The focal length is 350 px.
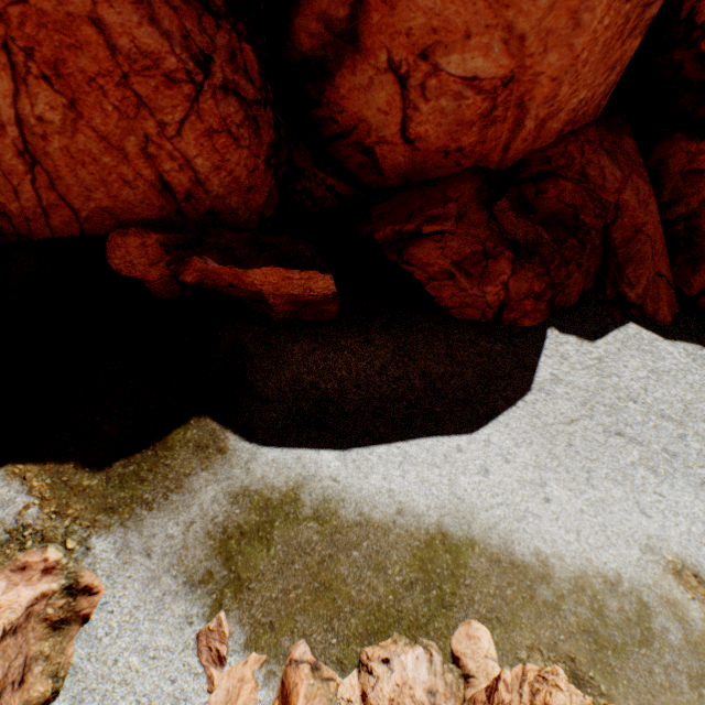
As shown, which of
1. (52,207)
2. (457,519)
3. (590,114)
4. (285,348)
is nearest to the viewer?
(457,519)

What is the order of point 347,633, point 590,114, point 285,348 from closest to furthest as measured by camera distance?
point 347,633 → point 285,348 → point 590,114

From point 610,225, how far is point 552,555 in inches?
459

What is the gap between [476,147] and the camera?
513 inches

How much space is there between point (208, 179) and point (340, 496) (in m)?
10.2

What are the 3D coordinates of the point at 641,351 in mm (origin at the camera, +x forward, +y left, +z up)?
(12055, -9889, 19)

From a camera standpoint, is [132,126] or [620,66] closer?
[132,126]

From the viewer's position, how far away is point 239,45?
10.4 meters

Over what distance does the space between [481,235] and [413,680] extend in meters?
11.4

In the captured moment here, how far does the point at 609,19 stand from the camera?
10.9 metres

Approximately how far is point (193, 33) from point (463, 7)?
8.03 meters

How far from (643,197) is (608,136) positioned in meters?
2.83

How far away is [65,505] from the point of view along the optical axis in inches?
281

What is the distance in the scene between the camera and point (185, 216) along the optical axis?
11562 mm

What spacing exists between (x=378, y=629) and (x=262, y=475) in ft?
12.3

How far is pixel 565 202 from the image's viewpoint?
39.9 ft

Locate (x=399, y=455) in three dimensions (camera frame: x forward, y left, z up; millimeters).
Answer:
(8766, -1164, -2561)

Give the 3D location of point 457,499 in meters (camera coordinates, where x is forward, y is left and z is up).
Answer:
(8.09, -2.42, -3.38)

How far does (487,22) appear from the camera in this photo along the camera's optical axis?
10.9 metres

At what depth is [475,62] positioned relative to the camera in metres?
11.5

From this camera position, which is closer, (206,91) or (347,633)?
(347,633)

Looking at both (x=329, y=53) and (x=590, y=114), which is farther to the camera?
(x=590, y=114)

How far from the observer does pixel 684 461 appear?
10.0 m
